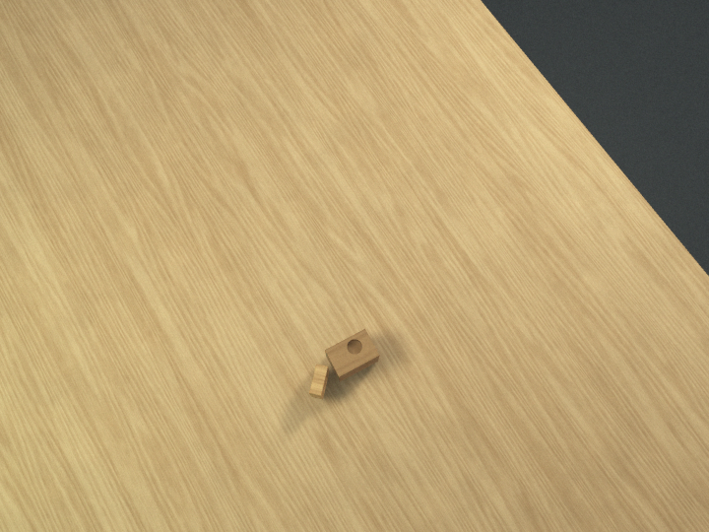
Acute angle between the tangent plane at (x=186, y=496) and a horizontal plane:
0 deg
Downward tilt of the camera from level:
73 deg
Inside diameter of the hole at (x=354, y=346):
0.022 meters
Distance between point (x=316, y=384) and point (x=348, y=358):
0.058 meters
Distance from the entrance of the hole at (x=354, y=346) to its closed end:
0.010 meters
